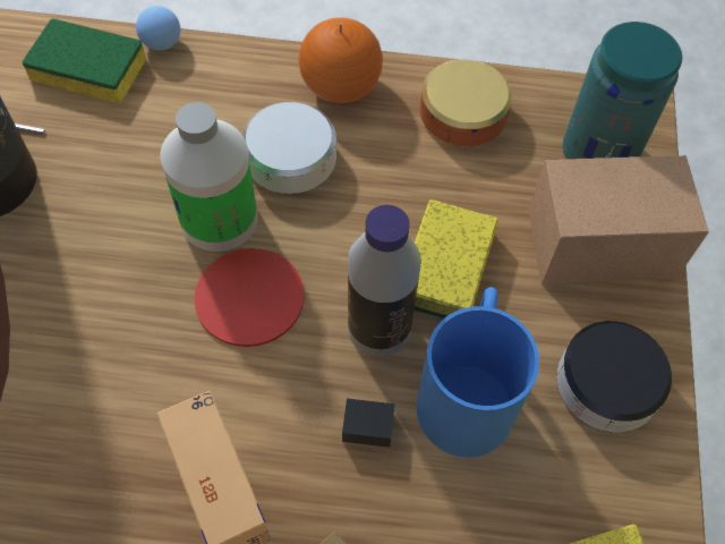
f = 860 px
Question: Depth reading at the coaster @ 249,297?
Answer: 73.1 cm

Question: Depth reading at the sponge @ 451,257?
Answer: 72.7 cm

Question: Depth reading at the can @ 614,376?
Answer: 66.7 cm

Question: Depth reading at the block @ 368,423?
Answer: 66.0 cm

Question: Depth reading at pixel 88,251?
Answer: 75.5 cm

